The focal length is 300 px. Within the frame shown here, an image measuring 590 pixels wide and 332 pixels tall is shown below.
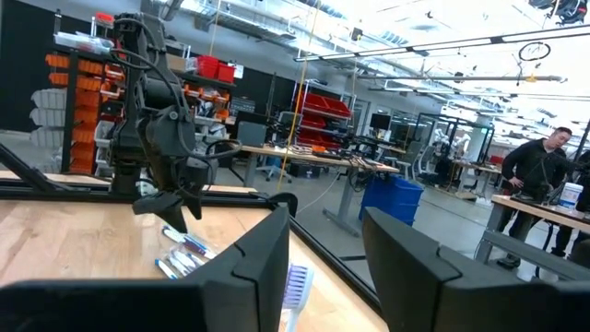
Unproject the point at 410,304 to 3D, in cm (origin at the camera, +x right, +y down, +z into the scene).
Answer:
(2.7, 3.3, 7.0)

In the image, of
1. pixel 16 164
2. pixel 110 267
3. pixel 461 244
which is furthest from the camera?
pixel 461 244

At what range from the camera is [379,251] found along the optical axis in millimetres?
88

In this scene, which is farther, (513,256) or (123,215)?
(513,256)

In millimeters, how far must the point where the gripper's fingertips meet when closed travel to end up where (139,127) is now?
476

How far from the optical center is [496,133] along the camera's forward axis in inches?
221.48

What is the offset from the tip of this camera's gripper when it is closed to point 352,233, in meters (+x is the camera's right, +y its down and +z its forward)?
(0.589, 0.688, 3.058)

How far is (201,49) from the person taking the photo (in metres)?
5.031

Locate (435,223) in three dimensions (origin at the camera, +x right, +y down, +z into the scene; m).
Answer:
(1.934, 0.780, 4.109)

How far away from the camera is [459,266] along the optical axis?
0.063 metres

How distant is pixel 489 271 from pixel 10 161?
76.3cm

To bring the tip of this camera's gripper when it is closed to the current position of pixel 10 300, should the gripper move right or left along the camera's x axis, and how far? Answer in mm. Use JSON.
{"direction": "left", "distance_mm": 44}

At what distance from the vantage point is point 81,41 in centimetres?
214.4

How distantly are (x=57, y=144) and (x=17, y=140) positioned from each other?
1504mm

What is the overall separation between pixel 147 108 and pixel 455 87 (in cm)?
652.0

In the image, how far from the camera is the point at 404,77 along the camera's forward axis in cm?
578.5

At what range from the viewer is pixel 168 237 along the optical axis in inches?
22.05

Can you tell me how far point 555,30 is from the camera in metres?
3.719

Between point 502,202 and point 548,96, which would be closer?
point 502,202

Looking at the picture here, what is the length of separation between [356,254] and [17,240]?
8.440 ft

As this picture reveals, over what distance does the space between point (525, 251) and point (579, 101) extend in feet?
14.162

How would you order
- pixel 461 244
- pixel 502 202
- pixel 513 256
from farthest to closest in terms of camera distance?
pixel 461 244 → pixel 513 256 → pixel 502 202

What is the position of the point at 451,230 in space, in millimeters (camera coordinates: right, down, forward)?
(2085, 843, 3977)

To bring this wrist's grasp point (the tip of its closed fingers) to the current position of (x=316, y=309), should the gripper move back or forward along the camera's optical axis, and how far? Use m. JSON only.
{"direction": "forward", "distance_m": 0.338}

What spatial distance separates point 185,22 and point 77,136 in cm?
336.9

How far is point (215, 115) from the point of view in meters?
2.299

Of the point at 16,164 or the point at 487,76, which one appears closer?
the point at 16,164
